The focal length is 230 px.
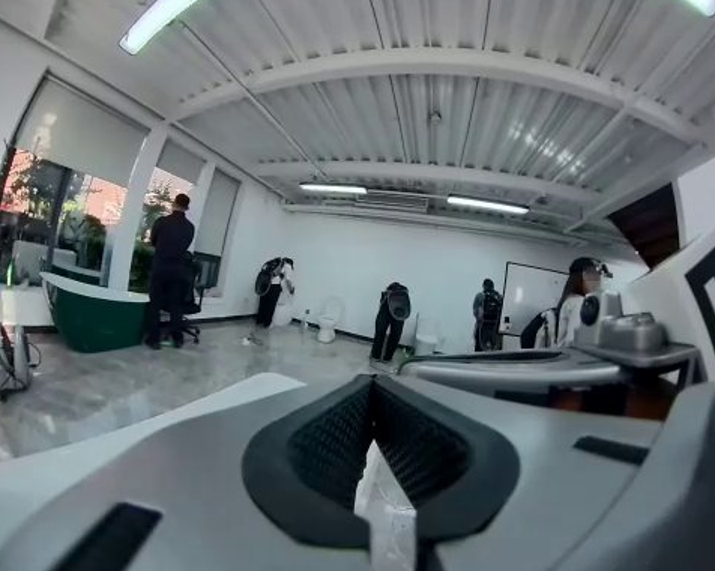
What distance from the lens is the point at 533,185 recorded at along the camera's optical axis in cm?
228.8

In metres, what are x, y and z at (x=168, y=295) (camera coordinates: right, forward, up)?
(-2.281, 2.310, -0.155)

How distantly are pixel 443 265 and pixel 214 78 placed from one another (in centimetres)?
428.5

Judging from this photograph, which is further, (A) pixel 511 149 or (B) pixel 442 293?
(B) pixel 442 293

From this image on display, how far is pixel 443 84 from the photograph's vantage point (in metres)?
1.388

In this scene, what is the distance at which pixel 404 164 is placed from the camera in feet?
9.159

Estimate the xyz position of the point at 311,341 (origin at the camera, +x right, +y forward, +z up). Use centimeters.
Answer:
(-79.4, 385.0, -98.1)

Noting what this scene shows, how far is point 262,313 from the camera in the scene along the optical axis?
3982mm

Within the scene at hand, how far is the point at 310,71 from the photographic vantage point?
131.4 centimetres

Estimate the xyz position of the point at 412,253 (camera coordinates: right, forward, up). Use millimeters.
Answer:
(1034, 4141, 607)

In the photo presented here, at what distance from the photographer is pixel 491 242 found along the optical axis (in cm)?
374.1

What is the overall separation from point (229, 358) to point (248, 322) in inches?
67.94

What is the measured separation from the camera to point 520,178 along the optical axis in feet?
7.664

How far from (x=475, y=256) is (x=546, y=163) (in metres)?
2.096

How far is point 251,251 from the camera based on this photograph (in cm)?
419.0

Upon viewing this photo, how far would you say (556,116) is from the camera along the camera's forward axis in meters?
1.253

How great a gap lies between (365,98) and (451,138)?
104.0 centimetres

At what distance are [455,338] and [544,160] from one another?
3154 millimetres

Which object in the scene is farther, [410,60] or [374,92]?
[374,92]

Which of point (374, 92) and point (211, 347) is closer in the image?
point (374, 92)

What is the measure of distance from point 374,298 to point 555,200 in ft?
11.347

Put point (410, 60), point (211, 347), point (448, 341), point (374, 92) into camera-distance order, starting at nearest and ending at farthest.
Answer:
point (410, 60) < point (374, 92) < point (211, 347) < point (448, 341)

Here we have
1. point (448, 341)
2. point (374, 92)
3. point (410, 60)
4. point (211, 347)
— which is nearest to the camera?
point (410, 60)
